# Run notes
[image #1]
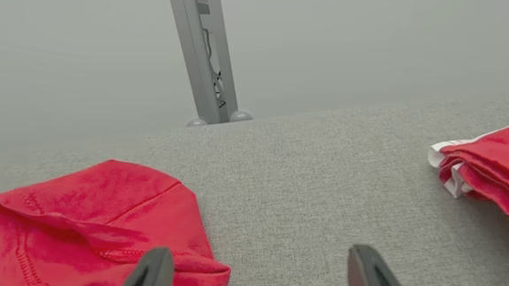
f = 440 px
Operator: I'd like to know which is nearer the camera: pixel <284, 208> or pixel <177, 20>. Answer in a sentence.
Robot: Between pixel <284, 208> and pixel <177, 20>, the one more in the foreground is pixel <284, 208>.
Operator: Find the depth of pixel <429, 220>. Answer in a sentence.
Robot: Seen from the camera, pixel <429, 220> lies at a depth of 25.5 centimetres.
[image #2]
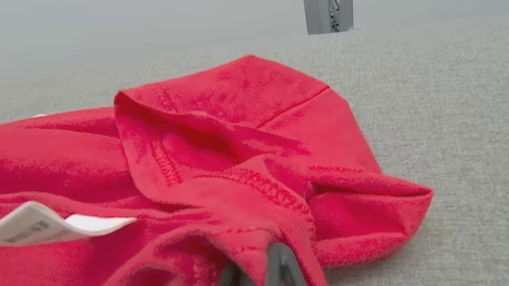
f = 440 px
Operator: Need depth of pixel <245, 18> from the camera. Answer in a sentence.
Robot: The camera sees pixel <245, 18> at a depth of 67.8 centimetres.
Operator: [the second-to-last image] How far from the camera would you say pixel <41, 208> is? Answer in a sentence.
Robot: Pixel <41, 208> has a depth from the camera of 22.9 centimetres.
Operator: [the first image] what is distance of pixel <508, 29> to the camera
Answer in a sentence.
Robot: Pixel <508, 29> sits 67.3 centimetres from the camera.
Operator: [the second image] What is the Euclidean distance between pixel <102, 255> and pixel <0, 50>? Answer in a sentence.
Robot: The Euclidean distance from pixel <102, 255> to pixel <0, 50> measures 76.1 centimetres.
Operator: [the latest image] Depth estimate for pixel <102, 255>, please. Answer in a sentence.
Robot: Pixel <102, 255> appears at a camera distance of 14.2 centimetres.
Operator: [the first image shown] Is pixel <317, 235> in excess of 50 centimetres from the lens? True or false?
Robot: false
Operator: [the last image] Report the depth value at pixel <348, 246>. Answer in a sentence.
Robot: Pixel <348, 246> has a depth from the camera of 15.0 centimetres.
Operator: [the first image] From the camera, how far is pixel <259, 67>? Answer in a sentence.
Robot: The z-distance from the camera to pixel <259, 67> is 71.0 centimetres.
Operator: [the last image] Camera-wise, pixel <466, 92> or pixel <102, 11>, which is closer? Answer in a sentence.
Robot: Of pixel <466, 92> and pixel <102, 11>, nearest the camera position is pixel <466, 92>.
